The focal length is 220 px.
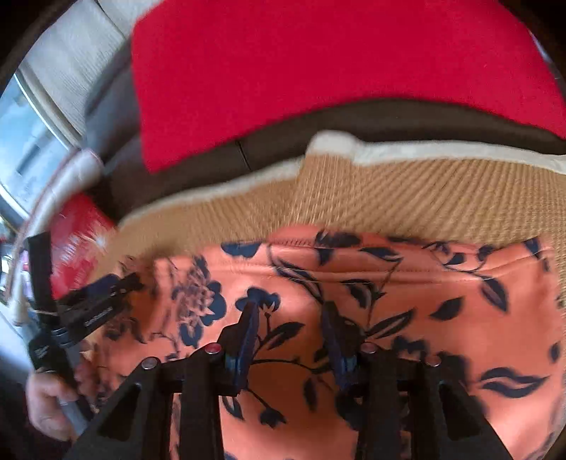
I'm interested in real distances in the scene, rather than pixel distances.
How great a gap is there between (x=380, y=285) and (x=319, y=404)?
0.066 meters

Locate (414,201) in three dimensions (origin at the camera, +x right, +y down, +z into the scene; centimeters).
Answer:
(10.0, -3.6, 14.7)

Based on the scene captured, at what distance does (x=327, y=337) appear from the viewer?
9.0cm

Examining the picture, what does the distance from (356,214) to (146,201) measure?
0.530m

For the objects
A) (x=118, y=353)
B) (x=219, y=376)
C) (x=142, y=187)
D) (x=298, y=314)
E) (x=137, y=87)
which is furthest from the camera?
(x=142, y=187)

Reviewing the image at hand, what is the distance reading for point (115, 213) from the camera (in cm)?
52.8

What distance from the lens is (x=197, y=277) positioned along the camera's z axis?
15.0 centimetres

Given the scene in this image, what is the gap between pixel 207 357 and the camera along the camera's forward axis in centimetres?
7.3

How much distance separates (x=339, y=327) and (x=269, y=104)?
325mm

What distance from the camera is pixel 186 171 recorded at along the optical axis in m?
0.400

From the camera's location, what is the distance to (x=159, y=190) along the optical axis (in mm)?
443

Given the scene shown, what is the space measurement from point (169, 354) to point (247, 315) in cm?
10.2

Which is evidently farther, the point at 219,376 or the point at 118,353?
the point at 118,353

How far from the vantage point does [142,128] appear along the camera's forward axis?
1.180 ft

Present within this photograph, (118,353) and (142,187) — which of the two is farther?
(142,187)

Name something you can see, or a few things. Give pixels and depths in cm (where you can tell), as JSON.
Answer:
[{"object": "orange floral garment", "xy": [389, 301], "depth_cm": 10.0}, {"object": "red cloth", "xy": [318, 59]}]

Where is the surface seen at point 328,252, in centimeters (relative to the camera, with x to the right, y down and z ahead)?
(2.2, 0.3, 10.9)

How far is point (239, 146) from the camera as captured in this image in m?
0.345
